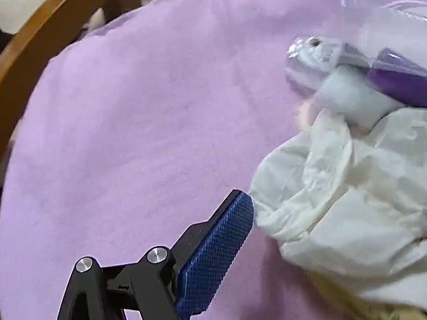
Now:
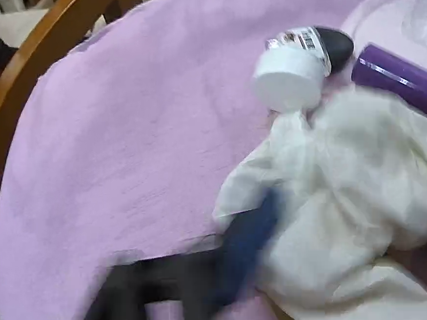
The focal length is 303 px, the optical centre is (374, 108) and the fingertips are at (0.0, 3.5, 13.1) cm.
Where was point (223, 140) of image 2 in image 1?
[256, 125]
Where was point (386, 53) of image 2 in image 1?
[401, 57]
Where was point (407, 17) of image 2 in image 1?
[418, 25]
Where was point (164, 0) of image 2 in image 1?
out of view
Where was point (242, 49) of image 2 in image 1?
[269, 43]
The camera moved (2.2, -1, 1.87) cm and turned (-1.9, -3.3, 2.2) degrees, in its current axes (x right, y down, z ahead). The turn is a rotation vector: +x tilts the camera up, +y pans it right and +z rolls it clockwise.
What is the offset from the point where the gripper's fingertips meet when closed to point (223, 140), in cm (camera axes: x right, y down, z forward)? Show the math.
Same point in image 1: (256, 125)
Lens distortion: too large to triangulate
Depth: about 13.9 cm
Right of the camera: about -7.6 cm
Down from the camera: about 1.6 cm
From the fingertips = (right, down, depth) - fingertips = (-7.6, 1.6, 13.9) - (0.0, 3.5, 13.1) = (-7.6, -1.9, 0.8) cm
Between the fingers? no
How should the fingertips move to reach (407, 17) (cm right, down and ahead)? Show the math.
Same point in image 1: (418, 25)
Lens distortion: small
Without the rotation = (418, 25) rotated by (1.9, 3.3, -2.2) degrees = (433, 11)
Shift in x = 433 - 407 = 26 px
Pixels from centre = 433 - 374 = 59 px
Depth = (focal length * move right - pixels from centre * move ahead) / shift = (303 * 2.2 - 59 * 1.87) / 26 = (666.6 - 110.33) / 26 = 556.27 / 26 = 21.4 cm
Right of the camera: about 2.5 cm
Down from the camera: about -6.7 cm
From the fingertips = (right, down, depth) - fingertips = (2.5, -6.7, 21.4) - (0.0, 3.5, 13.1) = (2.5, -10.2, 8.3) cm
Between the fingers? no
